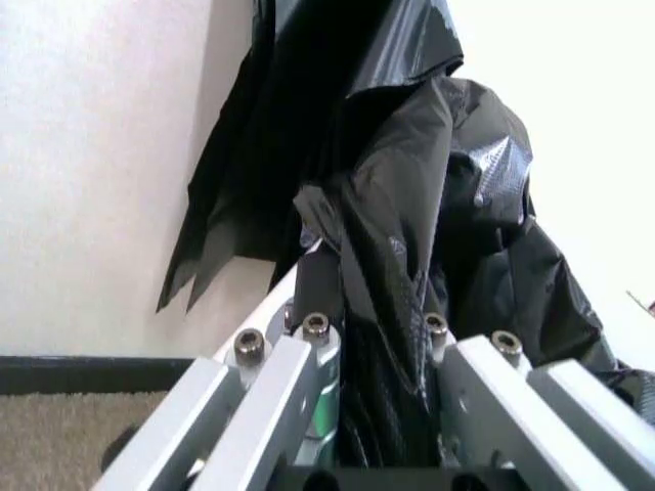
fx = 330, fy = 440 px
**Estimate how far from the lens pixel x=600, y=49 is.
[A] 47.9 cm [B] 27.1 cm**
[A]

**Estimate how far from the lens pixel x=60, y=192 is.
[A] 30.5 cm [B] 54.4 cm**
[A]

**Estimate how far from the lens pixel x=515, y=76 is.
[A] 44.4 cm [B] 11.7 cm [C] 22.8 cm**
[A]

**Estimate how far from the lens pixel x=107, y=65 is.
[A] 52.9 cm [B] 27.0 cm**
[B]

